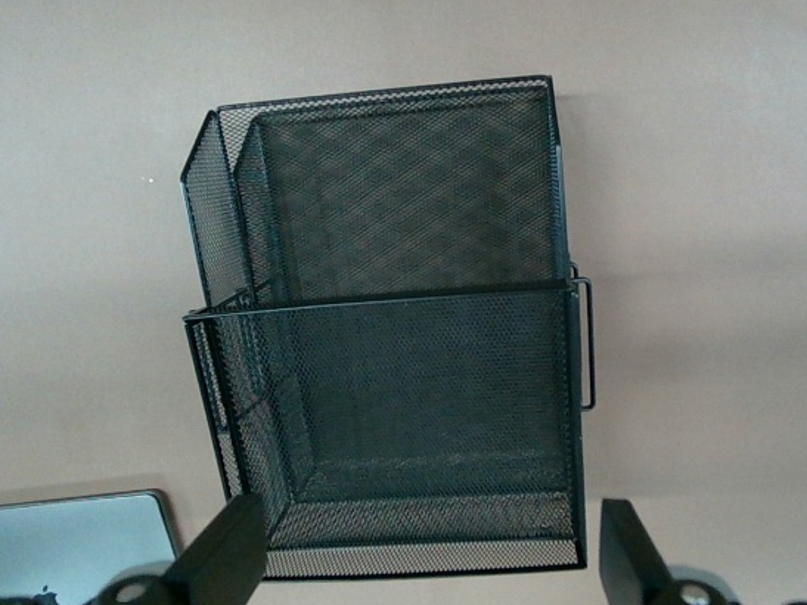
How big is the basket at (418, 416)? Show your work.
Real size ≈ 36.5 cm
Opposite edges: (375, 92), (400, 574)
Size in pixels = √((400 - 375)² + (574 - 92)²) = 483 px
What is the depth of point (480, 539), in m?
0.42
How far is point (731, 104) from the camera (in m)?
0.46
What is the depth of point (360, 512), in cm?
46.8
